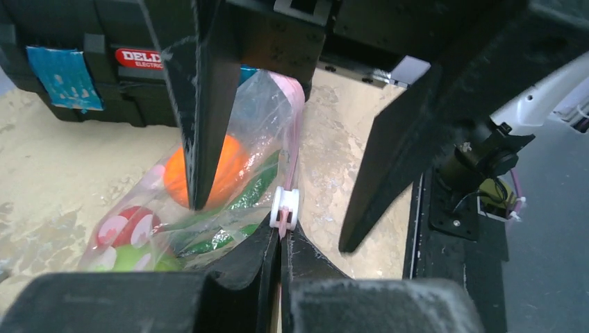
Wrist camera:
1. Estimate the camera's range to the white slider located at (285, 209).
Approximately 11.8 cm.
2. How far off is point (498, 183) from whoever took this picture?
I'd say 47.8 cm.
3. For my depth test, please say which of point (426, 199) and point (468, 77) is the farther object.
Point (426, 199) is deeper.
4. What depth would a depth sensor at the camera report for point (19, 77)?
About 38.3 cm.
5. Report the depth value at point (349, 173).
Around 48.2 cm.
